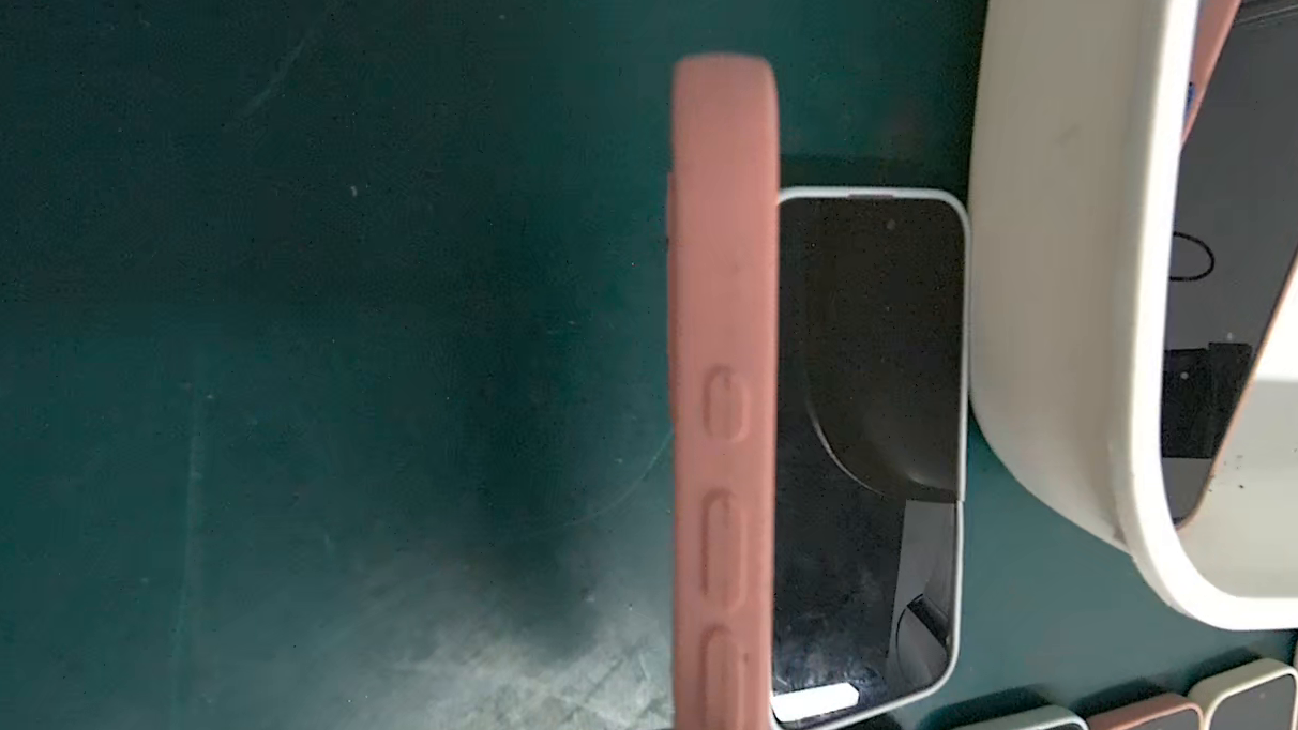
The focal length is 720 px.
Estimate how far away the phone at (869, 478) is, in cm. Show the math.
Physical size: about 15.0 cm
Opposite edges: (866, 717), (874, 190)
Size in the image = sqrt((874 - 866)^2 + (717 - 190)^2) = 527 px
Depth = focal length * physical size / size in the image = 720 * 15.0 / 527 = 20.5 cm
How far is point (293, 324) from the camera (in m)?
0.149
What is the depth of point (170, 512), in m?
0.144
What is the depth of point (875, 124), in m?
0.204
